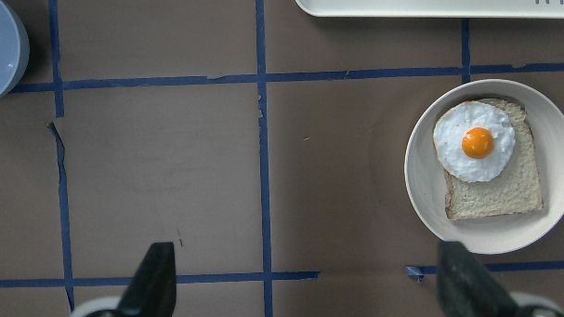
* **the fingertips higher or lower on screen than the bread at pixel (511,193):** lower
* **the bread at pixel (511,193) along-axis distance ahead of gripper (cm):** 33
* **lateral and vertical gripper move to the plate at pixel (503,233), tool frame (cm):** right by 26, down by 14
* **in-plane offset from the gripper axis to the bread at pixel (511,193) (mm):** right by 267, down by 88
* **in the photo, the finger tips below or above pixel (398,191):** below
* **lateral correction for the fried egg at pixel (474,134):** right
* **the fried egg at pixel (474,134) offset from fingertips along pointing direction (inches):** 12
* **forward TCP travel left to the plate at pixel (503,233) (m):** 0.33
